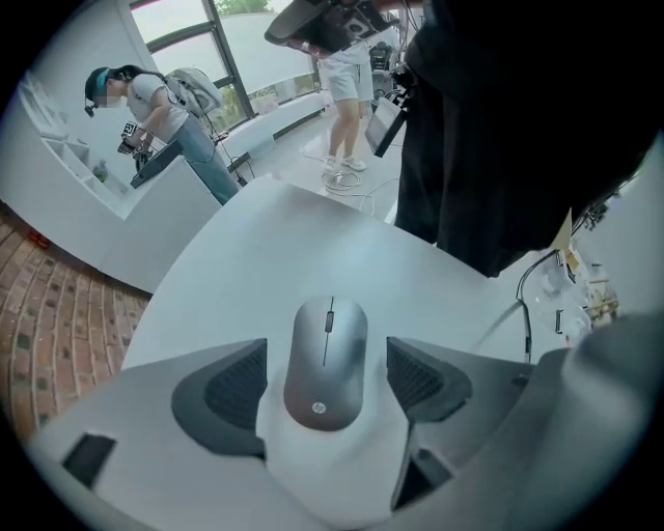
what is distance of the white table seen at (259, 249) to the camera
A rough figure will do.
18 centimeters.
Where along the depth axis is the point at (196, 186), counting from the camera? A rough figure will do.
55 centimeters.
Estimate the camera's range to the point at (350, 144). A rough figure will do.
131 centimeters.
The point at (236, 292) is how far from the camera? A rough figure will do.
15 centimeters.
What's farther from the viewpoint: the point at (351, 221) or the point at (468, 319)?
The point at (351, 221).
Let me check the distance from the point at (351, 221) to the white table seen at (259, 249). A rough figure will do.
11 centimeters.
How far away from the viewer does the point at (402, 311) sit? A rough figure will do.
13 centimeters.
